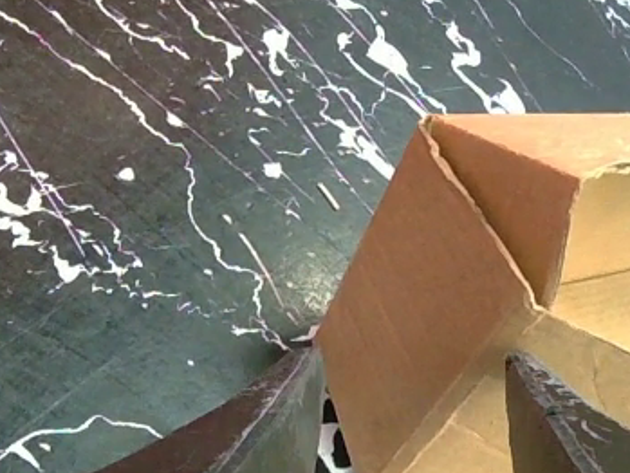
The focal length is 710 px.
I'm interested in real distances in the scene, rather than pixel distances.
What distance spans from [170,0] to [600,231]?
17.6 cm

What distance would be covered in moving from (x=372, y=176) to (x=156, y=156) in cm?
7.8

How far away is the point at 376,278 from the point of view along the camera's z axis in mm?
182

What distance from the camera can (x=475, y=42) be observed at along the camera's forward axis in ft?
1.05

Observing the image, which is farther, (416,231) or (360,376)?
(360,376)

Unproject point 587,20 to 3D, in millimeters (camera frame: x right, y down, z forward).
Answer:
(144, -114, 361)

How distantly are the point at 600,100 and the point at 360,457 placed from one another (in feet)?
0.77

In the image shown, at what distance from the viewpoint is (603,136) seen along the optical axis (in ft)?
0.54

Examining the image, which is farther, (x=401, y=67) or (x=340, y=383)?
(x=401, y=67)

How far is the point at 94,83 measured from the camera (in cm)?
24.3

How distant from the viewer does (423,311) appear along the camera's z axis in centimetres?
16.4

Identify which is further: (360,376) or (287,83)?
(287,83)

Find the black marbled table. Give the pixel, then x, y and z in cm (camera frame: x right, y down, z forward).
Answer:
[109,111], at (-6.5, -4.0, 24.0)

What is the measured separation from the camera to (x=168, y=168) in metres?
0.24

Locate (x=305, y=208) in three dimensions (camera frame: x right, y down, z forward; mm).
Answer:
(-2, -10, 252)

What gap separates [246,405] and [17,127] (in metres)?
0.15

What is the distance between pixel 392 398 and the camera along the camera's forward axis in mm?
175

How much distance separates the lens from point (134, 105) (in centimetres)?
24.5
